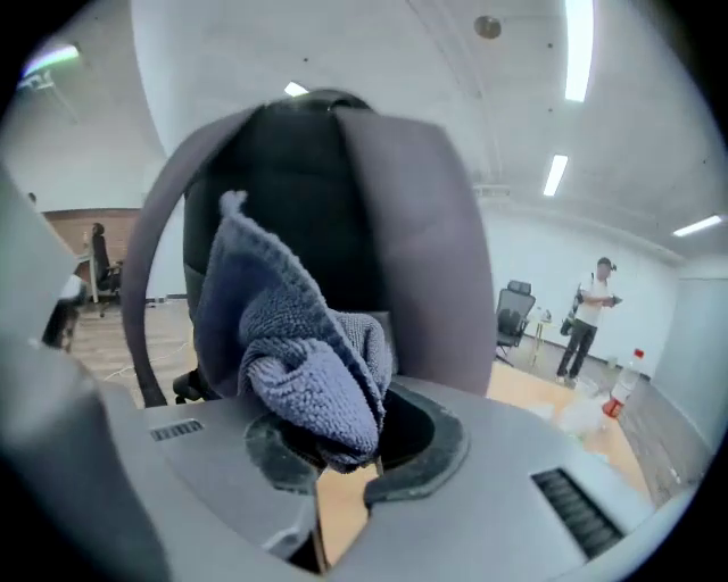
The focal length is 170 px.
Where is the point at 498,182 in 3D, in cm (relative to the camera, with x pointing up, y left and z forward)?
(241.0, -310.9, 289.2)

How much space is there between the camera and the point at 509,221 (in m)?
3.121

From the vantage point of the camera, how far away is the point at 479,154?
234.1 cm

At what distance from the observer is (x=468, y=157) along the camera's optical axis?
8.639 ft

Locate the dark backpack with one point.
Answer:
(374,205)

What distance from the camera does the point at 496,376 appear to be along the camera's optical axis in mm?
449

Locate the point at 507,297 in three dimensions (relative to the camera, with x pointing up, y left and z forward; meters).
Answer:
(-0.110, -2.029, 1.953)

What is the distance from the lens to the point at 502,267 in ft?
10.712

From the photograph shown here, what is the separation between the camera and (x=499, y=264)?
10.836 feet

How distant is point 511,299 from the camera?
75.45 inches

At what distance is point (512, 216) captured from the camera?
305.7cm

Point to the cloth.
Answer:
(304,352)
